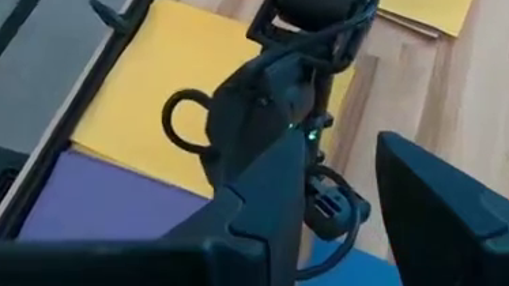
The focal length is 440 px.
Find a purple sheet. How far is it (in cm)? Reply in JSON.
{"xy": [102, 203], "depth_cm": 50.8}
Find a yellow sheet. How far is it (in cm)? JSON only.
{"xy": [189, 46], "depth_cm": 60.3}
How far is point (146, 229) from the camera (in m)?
0.49
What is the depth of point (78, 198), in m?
0.51
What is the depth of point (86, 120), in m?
0.56
